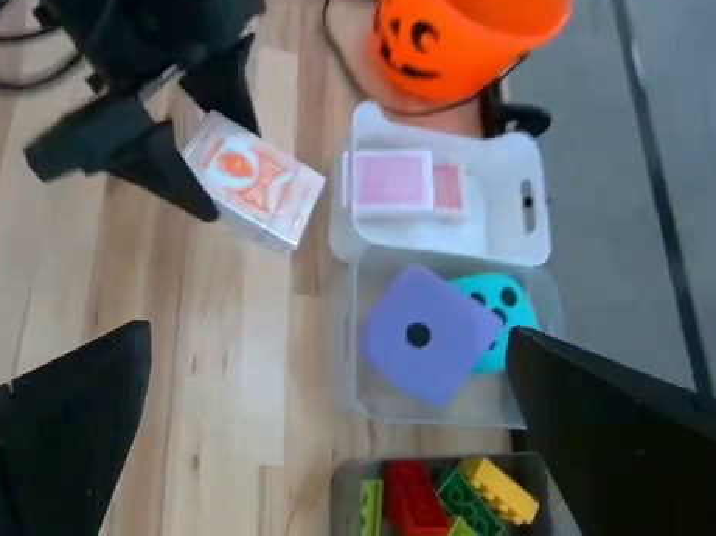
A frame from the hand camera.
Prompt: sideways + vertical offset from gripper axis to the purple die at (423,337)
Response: 86 millimeters right, 120 millimeters down

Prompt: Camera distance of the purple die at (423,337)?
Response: 351 millimeters

